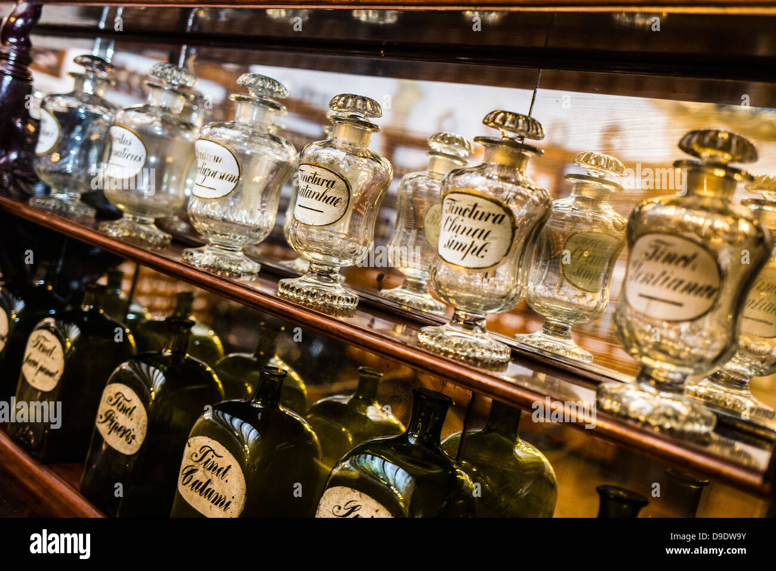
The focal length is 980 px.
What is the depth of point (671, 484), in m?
0.905
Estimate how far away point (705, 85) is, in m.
0.957
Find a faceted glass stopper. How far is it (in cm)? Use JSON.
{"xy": [718, 146], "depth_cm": 71.7}
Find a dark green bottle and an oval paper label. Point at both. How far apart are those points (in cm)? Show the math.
Dark green bottle: at (147, 427), depth ≈ 107.0 cm
Oval paper label: at (671, 278), depth ≈ 71.3 cm
Gap in the image plane ≈ 49.3 cm
Depth gap = 107.0 − 71.3 = 35.7 cm
Straight-line distance = √(gap in the image plane² + depth gap²) = √(49.3² + 35.7²) = 60.9 cm
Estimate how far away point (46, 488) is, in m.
1.163
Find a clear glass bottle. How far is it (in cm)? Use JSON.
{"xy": [686, 287], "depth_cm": 70.8}
